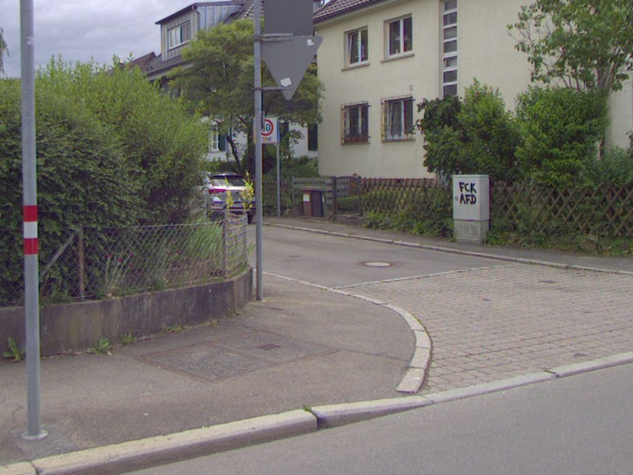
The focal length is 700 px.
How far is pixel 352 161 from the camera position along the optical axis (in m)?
26.4

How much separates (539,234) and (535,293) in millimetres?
5639

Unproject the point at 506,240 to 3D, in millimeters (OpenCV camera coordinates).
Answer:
(3911, 16, 15817)

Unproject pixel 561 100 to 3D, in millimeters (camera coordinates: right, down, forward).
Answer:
(4943, -2770, 15440)

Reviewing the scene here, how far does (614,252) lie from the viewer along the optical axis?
14.2 meters

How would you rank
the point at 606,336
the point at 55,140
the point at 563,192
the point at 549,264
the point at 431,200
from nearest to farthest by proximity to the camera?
the point at 55,140 → the point at 606,336 → the point at 549,264 → the point at 563,192 → the point at 431,200

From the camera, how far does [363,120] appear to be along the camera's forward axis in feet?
96.9

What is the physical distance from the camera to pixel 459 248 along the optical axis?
49.8 feet

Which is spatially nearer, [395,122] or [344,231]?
[344,231]

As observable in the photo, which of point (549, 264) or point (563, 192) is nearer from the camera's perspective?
point (549, 264)

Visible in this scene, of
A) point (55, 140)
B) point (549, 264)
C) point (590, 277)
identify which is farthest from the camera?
point (549, 264)

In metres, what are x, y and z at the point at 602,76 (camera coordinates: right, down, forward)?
(5.93, -3.33, 15.98)

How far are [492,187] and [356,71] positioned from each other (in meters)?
10.9

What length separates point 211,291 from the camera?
7354mm

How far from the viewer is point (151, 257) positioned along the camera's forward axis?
21.7 ft

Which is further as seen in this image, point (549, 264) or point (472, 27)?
point (472, 27)

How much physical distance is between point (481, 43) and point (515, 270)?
10994 millimetres

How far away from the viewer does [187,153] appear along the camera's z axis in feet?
23.2

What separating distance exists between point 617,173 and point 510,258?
310 centimetres

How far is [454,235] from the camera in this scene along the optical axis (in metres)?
16.9

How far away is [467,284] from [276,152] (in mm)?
18461

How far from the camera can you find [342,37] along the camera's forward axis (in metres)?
26.7

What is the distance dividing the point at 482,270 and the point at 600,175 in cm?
423
